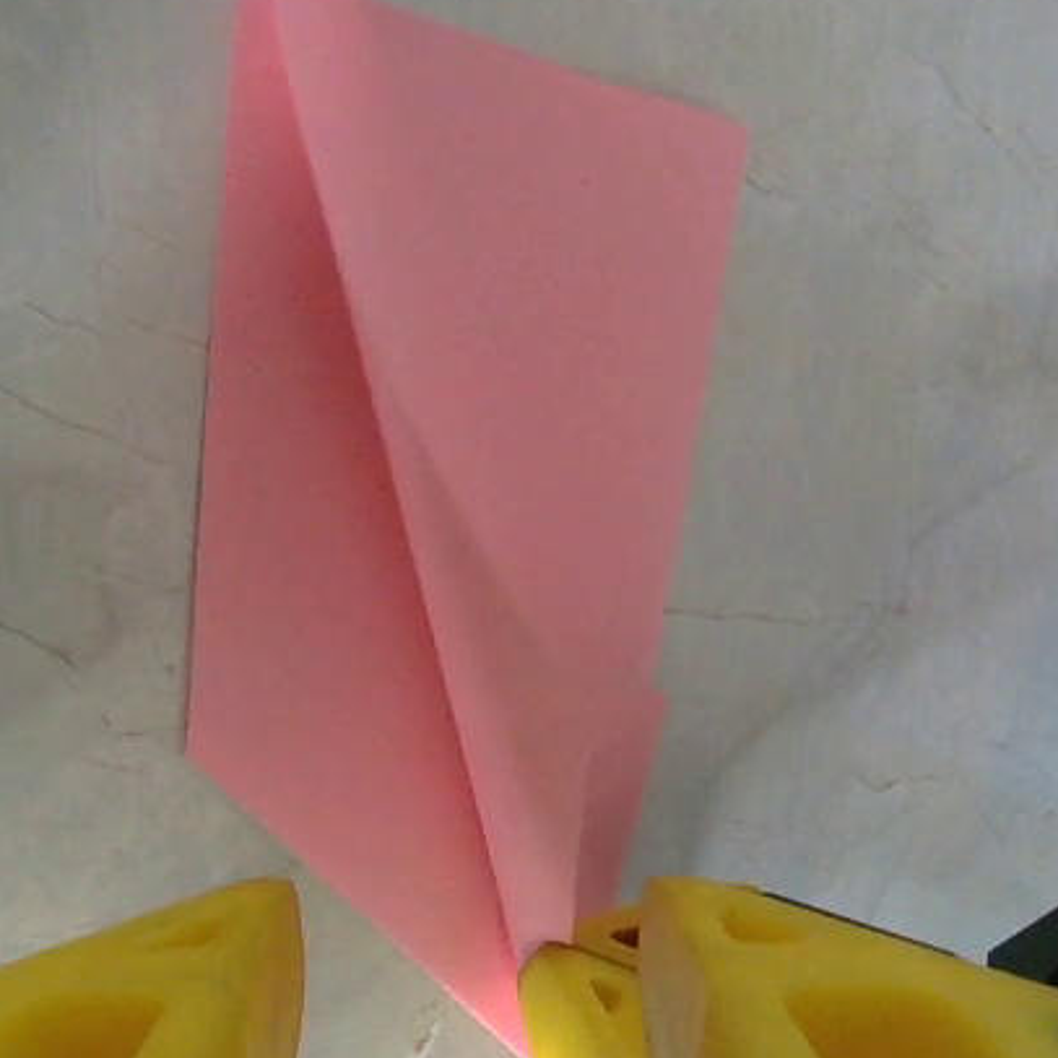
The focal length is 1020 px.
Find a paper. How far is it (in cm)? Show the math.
Pixel: (471, 256)
Edges: (366, 914), (497, 45)
Size in pixels = √((497 − 366)² + (914 − 45)²) = 879 px
Real size ≈ 13.5 cm
Distance = focal length × real size ÷ size in pixels = 1020 × 13.5 ÷ 879 = 15.7 cm
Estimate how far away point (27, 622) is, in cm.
12.2
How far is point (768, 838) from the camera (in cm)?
24.6
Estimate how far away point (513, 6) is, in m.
0.143
